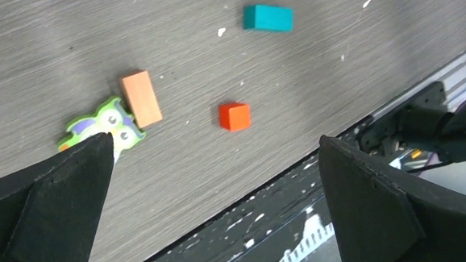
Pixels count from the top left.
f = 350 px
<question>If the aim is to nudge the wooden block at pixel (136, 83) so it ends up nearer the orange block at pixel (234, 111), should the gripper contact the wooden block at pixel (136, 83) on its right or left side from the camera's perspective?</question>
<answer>Left</answer>
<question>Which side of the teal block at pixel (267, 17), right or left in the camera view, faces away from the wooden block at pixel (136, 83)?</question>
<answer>Right</answer>
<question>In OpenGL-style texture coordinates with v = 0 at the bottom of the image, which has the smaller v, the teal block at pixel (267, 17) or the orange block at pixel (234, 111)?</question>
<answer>The orange block</answer>
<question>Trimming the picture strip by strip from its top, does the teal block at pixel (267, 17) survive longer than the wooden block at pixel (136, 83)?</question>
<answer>No</answer>
